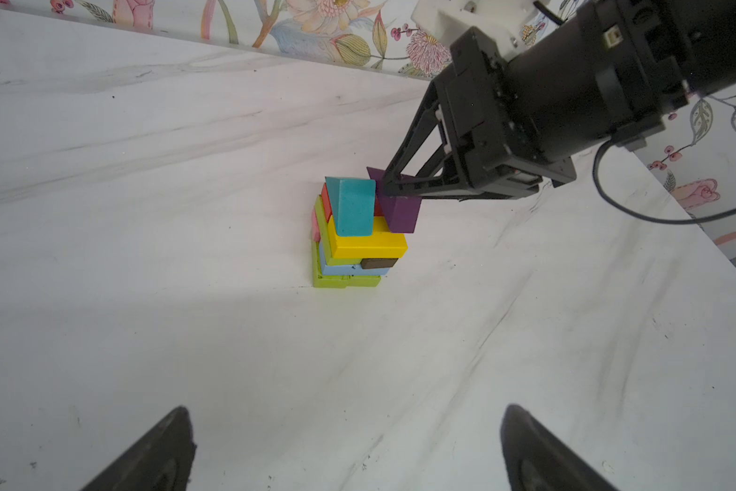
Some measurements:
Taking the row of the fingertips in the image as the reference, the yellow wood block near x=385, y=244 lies above it.
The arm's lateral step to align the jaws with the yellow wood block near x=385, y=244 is 3.3 centimeters to the right.
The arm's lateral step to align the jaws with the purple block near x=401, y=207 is 4.4 centimeters to the right.
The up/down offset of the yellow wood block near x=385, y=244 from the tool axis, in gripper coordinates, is 2.5 centimeters down.
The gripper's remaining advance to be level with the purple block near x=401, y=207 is 17.1 centimeters.
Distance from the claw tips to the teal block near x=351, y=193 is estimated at 16.8 centimeters.
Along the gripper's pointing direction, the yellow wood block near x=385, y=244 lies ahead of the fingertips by 16.4 centimeters.
